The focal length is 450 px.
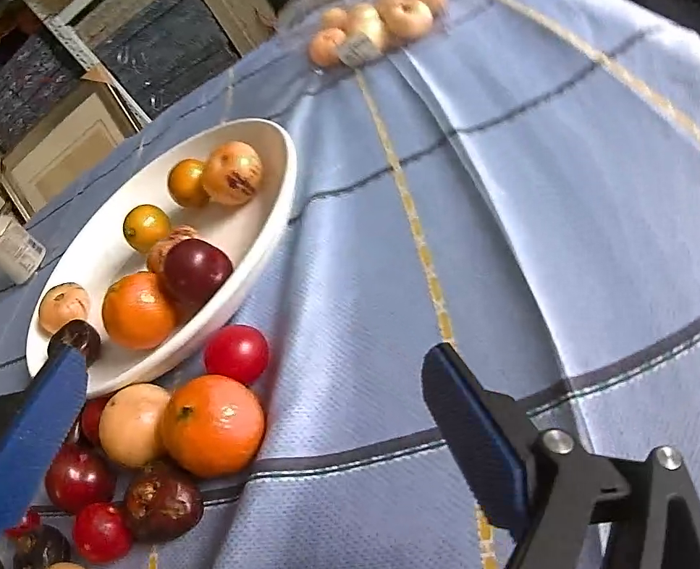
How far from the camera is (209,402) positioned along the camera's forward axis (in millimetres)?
172

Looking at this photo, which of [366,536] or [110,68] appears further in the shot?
[110,68]

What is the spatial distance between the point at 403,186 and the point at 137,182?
26.9 centimetres

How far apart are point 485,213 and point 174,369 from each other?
19.0cm

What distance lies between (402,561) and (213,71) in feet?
4.72

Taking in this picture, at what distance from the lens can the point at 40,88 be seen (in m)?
1.20

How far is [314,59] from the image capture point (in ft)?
1.32

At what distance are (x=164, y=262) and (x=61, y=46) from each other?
145.5 centimetres

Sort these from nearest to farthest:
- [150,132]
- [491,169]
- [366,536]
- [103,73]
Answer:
[366,536]
[491,169]
[150,132]
[103,73]

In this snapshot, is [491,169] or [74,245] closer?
[491,169]

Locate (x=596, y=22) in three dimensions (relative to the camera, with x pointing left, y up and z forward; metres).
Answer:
(-0.190, 0.173, 0.243)

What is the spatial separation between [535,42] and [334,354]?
0.848 ft

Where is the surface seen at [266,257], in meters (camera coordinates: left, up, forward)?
(0.045, 0.014, 0.233)

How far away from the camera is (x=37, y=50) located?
3.593 ft

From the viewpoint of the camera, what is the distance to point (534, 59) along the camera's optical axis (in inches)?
10.23

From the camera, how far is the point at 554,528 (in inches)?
2.22

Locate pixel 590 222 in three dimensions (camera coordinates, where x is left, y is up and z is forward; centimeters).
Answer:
(-10.9, 2.3, 17.7)

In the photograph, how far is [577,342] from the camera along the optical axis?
15.2 cm

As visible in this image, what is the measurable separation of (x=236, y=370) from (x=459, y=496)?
116 mm

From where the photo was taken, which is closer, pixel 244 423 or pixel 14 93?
pixel 244 423

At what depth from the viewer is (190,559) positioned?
165 millimetres

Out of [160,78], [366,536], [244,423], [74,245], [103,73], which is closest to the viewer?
[366,536]

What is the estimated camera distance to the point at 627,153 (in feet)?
0.60
